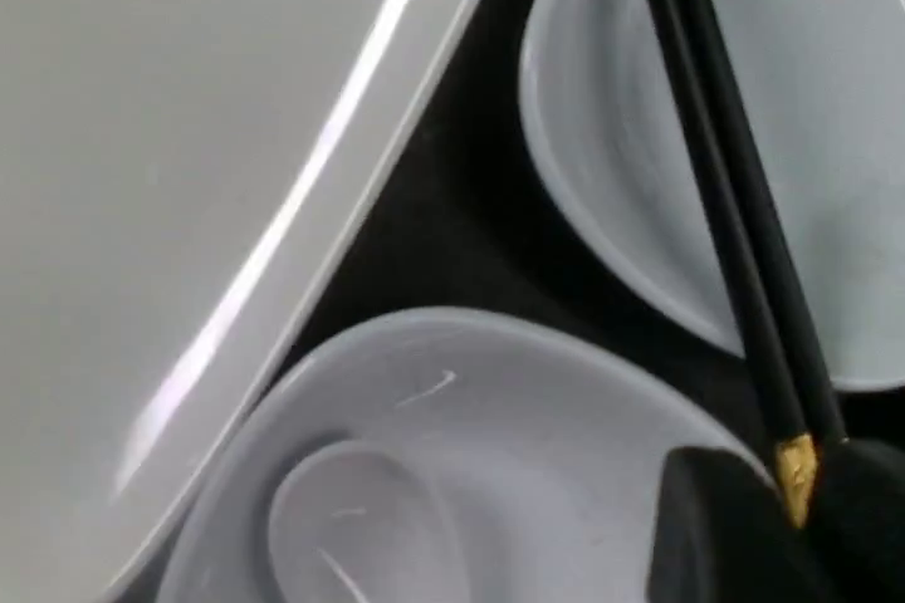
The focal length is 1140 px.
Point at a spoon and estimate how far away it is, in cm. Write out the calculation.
Location: (367, 562)
Endpoints: (272, 571), (458, 547)
Span in pixels = √((458 - 272)² + (571 - 547)²) = 188 px
Physical span ≈ 4.0 cm
Depth = focal length × physical span / span in pixels = 1140 × 4.0 / 188 = 24.3 cm
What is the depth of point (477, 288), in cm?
26.1
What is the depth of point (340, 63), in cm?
24.1
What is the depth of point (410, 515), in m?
0.239
